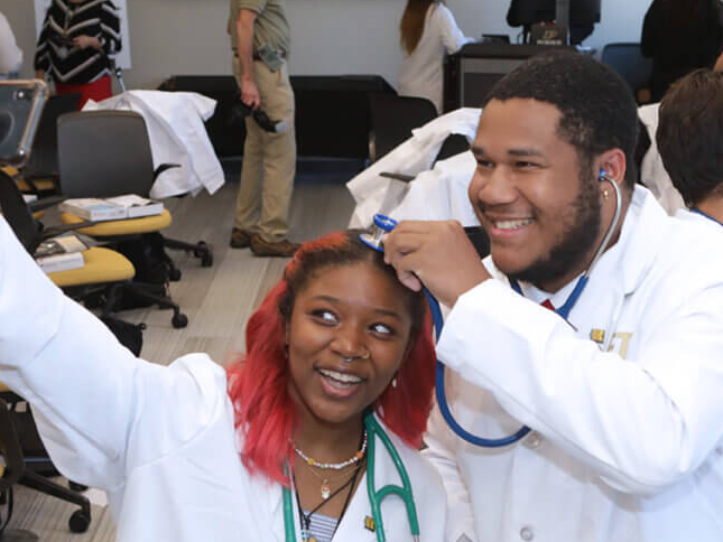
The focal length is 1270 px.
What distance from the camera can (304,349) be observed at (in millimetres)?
1611

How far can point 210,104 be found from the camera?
7589 millimetres

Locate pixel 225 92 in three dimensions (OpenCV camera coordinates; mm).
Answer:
(-1102, -1455, 10519)

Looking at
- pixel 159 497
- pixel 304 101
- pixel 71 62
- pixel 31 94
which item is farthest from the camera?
pixel 304 101

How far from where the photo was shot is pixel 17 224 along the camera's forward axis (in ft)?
17.8

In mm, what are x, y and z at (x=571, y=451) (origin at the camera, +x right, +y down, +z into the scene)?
(215, 186, 1295)

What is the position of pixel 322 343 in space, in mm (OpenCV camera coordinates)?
(-49, 91, 1597)

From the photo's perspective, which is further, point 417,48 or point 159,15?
point 159,15

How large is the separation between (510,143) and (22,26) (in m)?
10.6

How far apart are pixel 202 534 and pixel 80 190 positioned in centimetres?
530

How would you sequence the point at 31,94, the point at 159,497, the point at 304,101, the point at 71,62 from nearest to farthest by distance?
the point at 31,94 → the point at 159,497 → the point at 71,62 → the point at 304,101

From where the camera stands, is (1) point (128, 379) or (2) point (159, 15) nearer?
(1) point (128, 379)

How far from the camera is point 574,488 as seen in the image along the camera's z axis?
149cm

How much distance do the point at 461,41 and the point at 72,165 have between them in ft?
11.0

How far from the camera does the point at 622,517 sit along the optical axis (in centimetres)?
146

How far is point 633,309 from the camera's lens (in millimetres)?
1497

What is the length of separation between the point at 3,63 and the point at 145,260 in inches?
82.7

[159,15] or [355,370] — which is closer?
[355,370]

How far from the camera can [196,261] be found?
7917 millimetres

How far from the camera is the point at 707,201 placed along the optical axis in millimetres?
2041

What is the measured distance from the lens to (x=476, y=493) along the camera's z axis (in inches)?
62.8

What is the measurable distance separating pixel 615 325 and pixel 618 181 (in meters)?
0.17

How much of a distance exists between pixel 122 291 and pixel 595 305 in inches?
208
